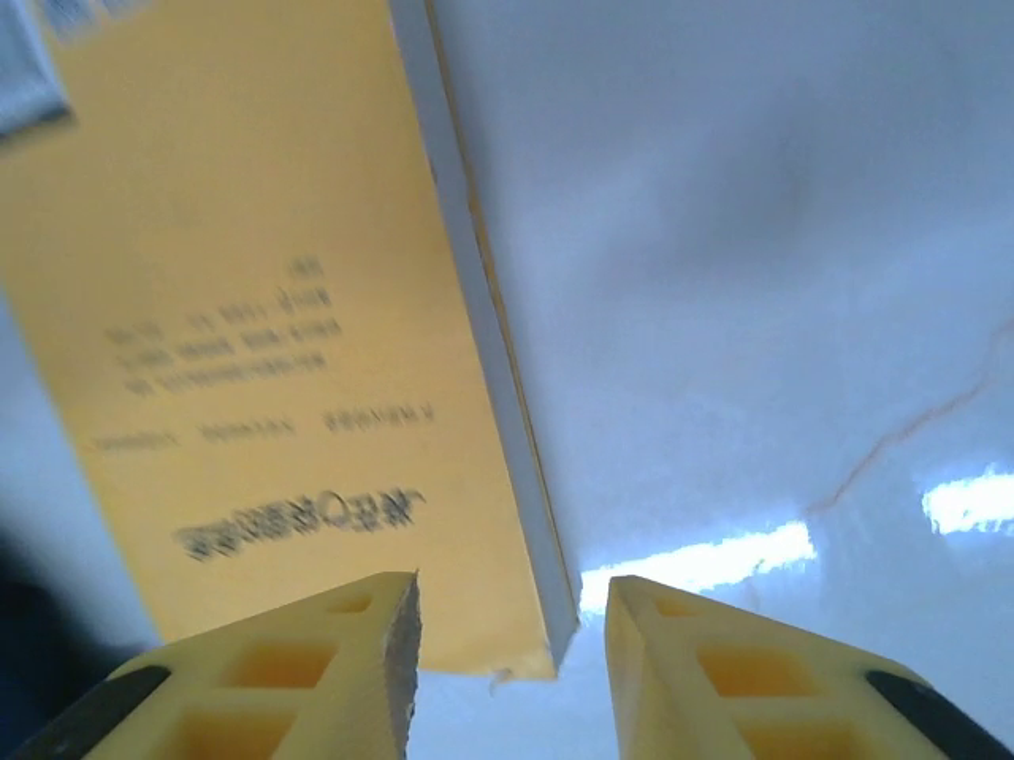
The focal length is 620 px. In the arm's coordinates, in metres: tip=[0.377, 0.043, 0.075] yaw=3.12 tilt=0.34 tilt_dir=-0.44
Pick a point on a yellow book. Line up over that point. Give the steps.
Yellow book: pixel (247, 288)
Where the gripper would land: (590, 441)
Gap right in the image ≈ -0.080 m
Gap up in the image ≈ 0.035 m
Image right, in the arm's axes = (cos(yaw), sin(yaw)) = (cos(3.12), sin(3.12)) = (-1.000, 0.022)
Image up, in the arm's axes = (-sin(yaw), cos(yaw)) = (-0.022, -1.000)
Move = gap right × image right + gap up × image up = -0.080 × (-1.000, 0.022) + 0.035 × (-0.022, -1.000) = (0.079, -0.037) m
New position = tip + move = (0.377, 0.043) + (0.079, -0.037) = (0.456, 0.006) m
Distance to move = √(0.079² + (-0.037)²) = 0.087 m
Already lined up (within 0.02 m)? 0.087 ≥ 0.02, so no
